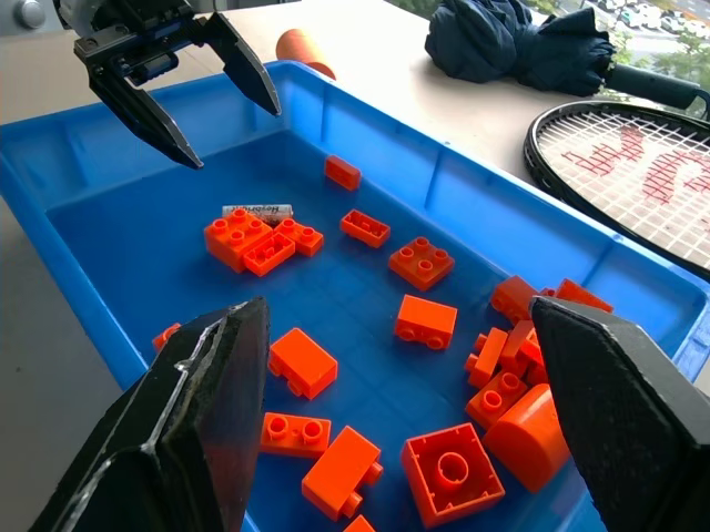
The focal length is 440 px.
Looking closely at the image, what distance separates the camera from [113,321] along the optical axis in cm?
17.2

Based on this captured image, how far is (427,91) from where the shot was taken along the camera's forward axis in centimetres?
50.5

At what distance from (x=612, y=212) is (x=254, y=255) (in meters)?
0.28

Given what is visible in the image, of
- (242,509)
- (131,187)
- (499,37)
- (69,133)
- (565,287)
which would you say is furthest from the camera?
(499,37)

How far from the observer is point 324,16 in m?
0.67

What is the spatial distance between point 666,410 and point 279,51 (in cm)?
48.5

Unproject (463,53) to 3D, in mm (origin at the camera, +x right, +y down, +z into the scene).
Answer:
(138, -257, 527)

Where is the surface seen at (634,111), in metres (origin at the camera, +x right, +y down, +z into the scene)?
(0.319, -0.173, 0.487)

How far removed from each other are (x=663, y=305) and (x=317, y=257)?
0.19 m

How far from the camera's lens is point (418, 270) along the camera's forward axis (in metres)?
0.27

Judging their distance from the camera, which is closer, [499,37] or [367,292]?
[367,292]

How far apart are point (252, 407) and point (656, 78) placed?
0.65 meters

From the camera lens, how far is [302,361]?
0.21m

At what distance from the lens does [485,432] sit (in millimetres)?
205

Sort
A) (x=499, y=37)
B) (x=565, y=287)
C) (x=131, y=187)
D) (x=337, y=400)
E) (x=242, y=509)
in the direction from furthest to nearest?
1. (x=499, y=37)
2. (x=131, y=187)
3. (x=565, y=287)
4. (x=337, y=400)
5. (x=242, y=509)

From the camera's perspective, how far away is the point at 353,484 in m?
0.17

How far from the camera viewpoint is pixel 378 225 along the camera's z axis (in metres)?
0.29

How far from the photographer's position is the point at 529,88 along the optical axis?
1.786 feet

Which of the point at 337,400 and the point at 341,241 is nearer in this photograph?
the point at 337,400

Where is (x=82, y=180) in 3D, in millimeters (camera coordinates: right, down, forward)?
(-183, -59, 298)

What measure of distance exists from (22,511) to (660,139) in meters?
0.58

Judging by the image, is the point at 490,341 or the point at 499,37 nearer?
the point at 490,341

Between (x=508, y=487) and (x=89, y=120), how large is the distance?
318mm
